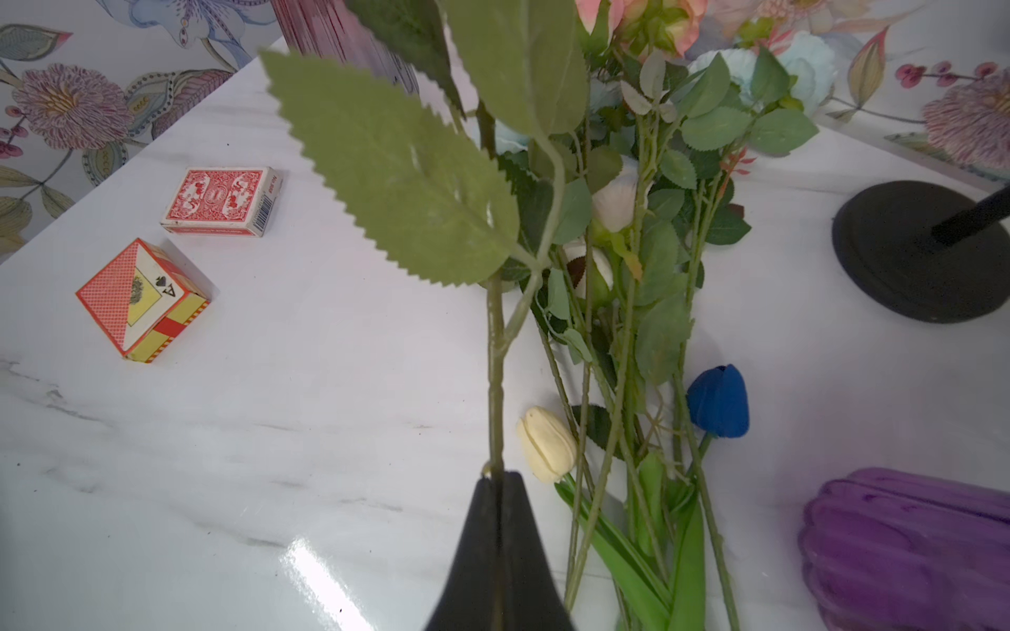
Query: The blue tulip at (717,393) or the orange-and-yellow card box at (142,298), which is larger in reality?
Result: The orange-and-yellow card box
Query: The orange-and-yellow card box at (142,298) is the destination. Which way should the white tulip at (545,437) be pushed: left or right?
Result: Left
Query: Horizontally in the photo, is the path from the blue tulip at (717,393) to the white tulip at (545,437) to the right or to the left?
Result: Left
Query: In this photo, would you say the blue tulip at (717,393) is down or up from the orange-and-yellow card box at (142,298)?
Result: Down
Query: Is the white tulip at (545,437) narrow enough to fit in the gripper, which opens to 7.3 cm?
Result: Yes
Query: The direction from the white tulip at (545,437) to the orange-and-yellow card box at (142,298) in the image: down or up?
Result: Up
